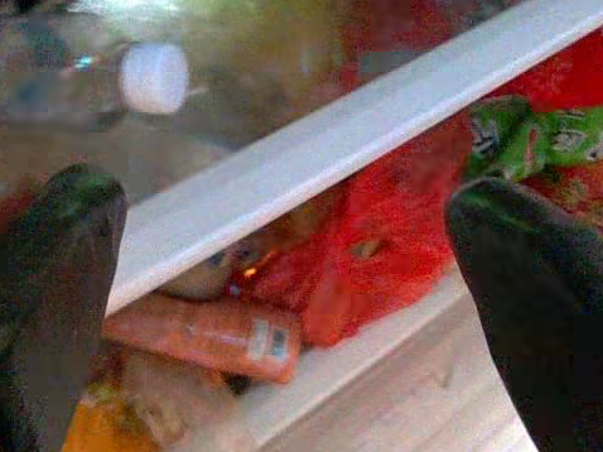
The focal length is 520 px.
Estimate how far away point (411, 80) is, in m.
0.230
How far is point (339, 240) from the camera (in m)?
0.344
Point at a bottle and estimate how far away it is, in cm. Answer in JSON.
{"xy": [231, 336], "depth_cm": 32.5}
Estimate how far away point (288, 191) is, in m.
0.194
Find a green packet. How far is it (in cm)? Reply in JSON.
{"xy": [520, 140], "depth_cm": 34.9}
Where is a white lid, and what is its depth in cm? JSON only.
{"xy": [153, 66], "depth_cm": 20.9}
